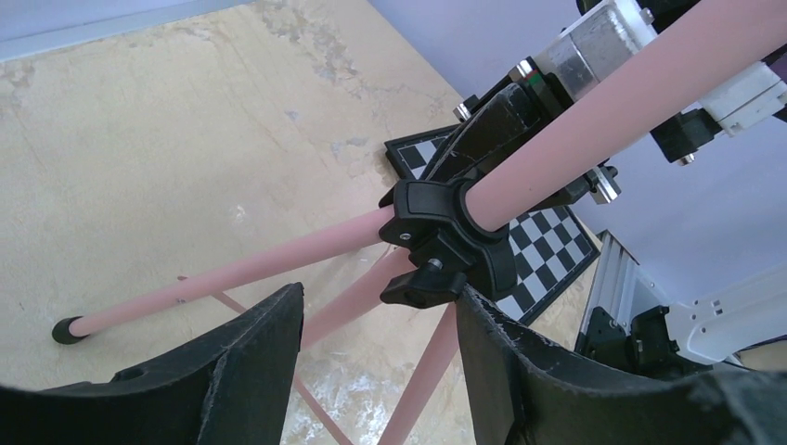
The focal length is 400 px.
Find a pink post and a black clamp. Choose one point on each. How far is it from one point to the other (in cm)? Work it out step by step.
Pink post: pixel (441, 349), depth: about 18.4 cm
Black clamp: pixel (460, 254), depth: about 15.0 cm
Offset in the image plane: about 4.7 cm
Depth offset = 18.4 - 15.0 = 3.4 cm
Distance = sqrt(offset in the image plane^2 + depth offset^2) = sqrt(4.7^2 + 3.4^2) = 5.8 cm
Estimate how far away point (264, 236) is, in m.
0.426
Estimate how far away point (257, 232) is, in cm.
42.4
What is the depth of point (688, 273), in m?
0.752
